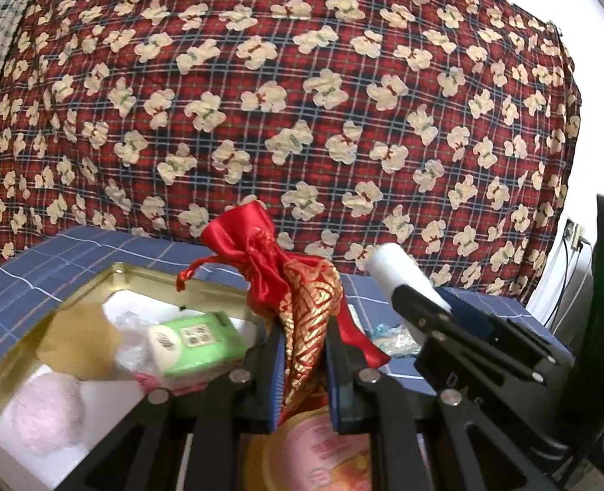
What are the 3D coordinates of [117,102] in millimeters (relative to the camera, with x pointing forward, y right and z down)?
(363, -352, -277)

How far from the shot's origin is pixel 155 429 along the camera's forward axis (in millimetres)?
48

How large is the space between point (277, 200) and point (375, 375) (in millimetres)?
413

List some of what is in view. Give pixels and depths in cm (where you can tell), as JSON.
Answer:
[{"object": "gold tin", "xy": [147, 275], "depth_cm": 27.7}, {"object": "round pink lid", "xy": [334, 461], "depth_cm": 11.5}, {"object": "green tissue pack", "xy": [195, 345], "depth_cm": 16.0}, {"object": "pink puff", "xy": [47, 415]}]

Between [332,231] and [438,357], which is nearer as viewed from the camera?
[438,357]

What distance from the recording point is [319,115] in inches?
16.09

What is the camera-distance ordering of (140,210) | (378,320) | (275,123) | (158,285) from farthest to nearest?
1. (140,210)
2. (275,123)
3. (378,320)
4. (158,285)

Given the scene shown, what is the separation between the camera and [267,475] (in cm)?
10.1

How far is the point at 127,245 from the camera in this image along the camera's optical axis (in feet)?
1.400

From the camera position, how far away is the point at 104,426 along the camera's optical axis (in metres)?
0.106

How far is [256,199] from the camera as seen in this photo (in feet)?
1.504

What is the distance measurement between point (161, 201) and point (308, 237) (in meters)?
0.291

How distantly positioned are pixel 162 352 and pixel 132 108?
45.3cm

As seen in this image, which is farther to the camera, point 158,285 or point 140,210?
point 140,210

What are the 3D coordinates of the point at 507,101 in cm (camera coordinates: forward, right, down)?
(41.6, 48.0, -34.5)

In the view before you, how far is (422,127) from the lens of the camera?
43.4 centimetres

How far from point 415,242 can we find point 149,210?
1.782 ft

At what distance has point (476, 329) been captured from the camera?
14.0 centimetres
